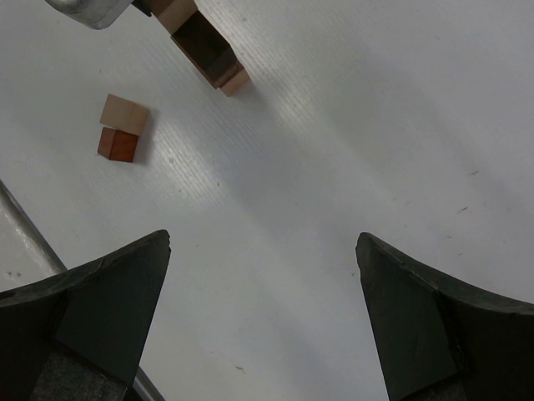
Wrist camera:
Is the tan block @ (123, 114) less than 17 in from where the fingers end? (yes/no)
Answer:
Yes.
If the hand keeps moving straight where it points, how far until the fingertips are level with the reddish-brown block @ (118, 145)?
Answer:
6 in along the approach axis.
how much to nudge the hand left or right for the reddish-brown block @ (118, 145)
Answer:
It comes to 6 in left.
